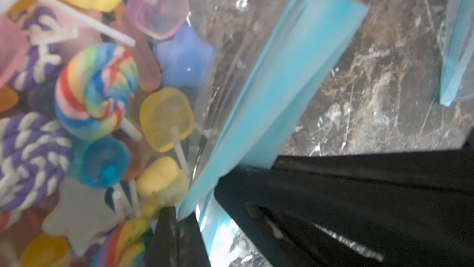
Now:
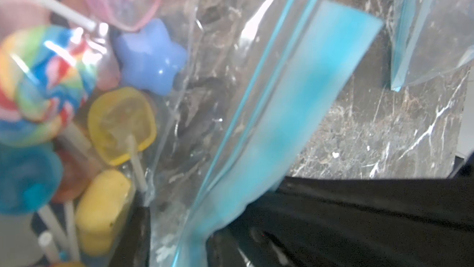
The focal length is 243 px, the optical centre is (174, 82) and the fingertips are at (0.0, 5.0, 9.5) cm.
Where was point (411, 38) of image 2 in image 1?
[465, 52]
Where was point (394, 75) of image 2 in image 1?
[444, 89]
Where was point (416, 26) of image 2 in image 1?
[471, 41]
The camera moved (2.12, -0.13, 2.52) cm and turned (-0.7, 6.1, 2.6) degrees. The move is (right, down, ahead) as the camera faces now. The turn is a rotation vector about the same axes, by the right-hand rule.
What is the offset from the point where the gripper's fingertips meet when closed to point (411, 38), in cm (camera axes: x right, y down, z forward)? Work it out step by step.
Match in image 1: (465, 52)
Lens distortion: small
With the camera's turn undone = (465, 52) rotated by (0.7, -6.1, -2.6) degrees = (408, 41)
Disparity in x = 408 - 411 = -3 px, too small to triangulate
Estimated depth ≈ 21.2 cm
Right of the camera ≈ 20.8 cm
Down from the camera ≈ -3.7 cm
From the fingertips = (right, down, depth) - fingertips = (20.8, -3.7, 21.2) - (0.0, 5.0, 9.5) = (20.8, -8.7, 11.7) cm
Between the fingers? no
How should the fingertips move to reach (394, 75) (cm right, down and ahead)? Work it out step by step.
Match in image 1: (444, 89)
Lens distortion: small
With the camera's turn undone = (444, 89) rotated by (0.7, -6.1, -2.6) degrees = (392, 75)
Disparity in x = 392 - 394 = -2 px, too small to triangulate
Estimated depth ≈ 21.1 cm
Right of the camera = (x - centre x) × depth / focal length = (394 - 174) × 21.1 / 243 = 19.1 cm
Down from the camera = (y - centre y) × depth / focal length = (75 - 82) × 21.1 / 243 = -0.6 cm
From the fingertips = (right, down, depth) - fingertips = (19.1, -0.6, 21.1) - (0.0, 5.0, 9.5) = (19.1, -5.6, 11.6) cm
Between the fingers? no
